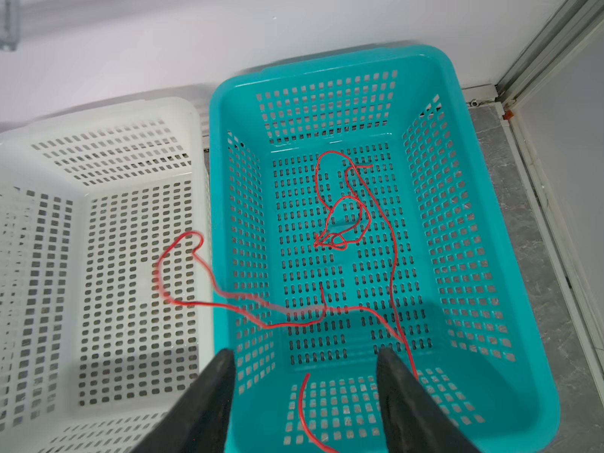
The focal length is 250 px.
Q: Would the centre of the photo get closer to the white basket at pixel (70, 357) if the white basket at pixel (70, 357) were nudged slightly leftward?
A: No
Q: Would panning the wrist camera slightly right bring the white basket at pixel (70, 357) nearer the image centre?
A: No
